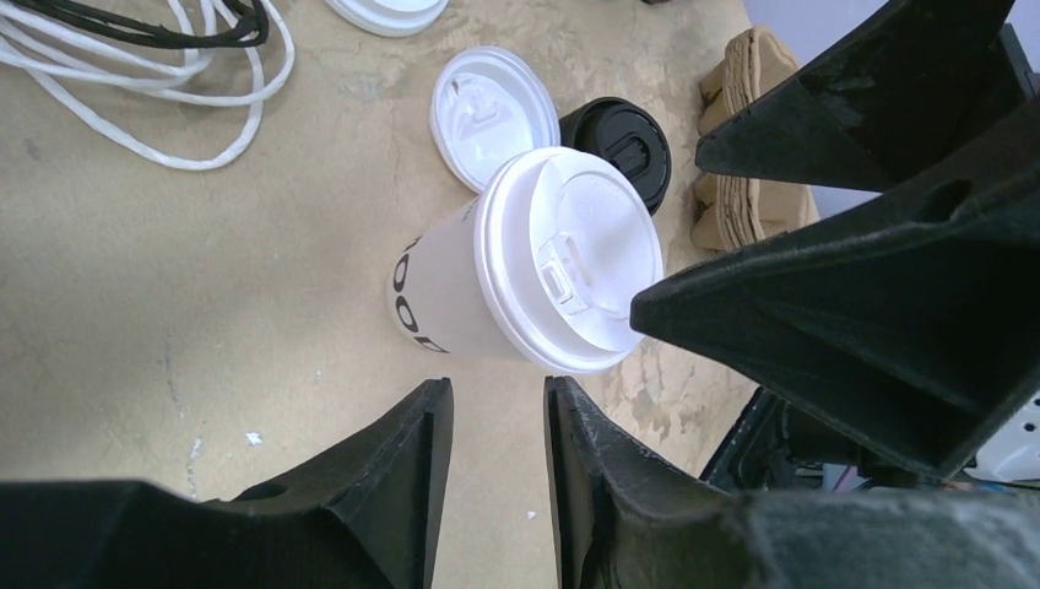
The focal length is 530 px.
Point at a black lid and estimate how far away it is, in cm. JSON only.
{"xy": [608, 129], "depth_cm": 33.8}
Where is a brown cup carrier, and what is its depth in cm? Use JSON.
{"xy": [756, 209], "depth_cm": 39.2}
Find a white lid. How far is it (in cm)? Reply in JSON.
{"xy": [492, 111], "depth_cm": 32.3}
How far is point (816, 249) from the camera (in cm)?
10.5
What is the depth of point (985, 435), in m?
0.104
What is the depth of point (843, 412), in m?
0.124
